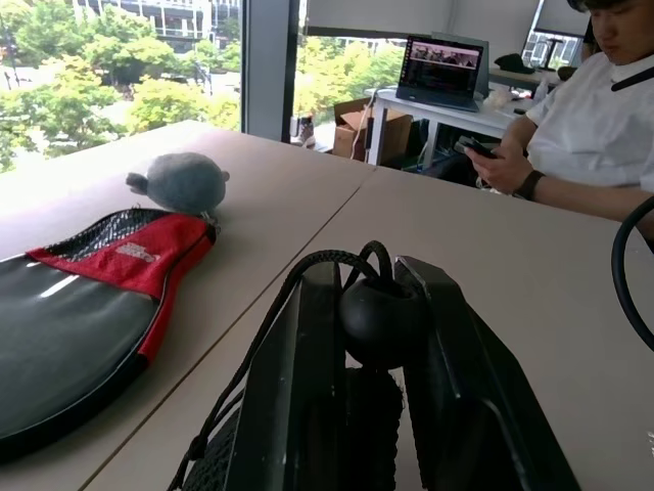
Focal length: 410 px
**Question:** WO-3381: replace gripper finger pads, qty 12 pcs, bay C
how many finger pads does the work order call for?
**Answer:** It calls for 12 pcs.

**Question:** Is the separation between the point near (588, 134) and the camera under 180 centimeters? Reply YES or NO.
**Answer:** YES

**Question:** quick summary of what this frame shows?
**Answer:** A black gripper is over a pale table with a red and black case and a plush toy on it, while a person in a white shirt looks at a phone near a laptop and big windows.

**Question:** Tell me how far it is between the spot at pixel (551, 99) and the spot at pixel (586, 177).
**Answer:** Approximately 21.0 centimeters

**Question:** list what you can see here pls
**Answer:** A red and black case, a grey-blue plush toy, a laptop, a cardboard box, a person with a phone, tables and windows with trees outside.

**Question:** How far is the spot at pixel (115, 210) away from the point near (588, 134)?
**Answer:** Approximately 89.2 centimeters

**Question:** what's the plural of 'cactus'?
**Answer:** cacti or cactuses

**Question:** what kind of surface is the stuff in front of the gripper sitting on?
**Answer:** a light-coloured tabletop

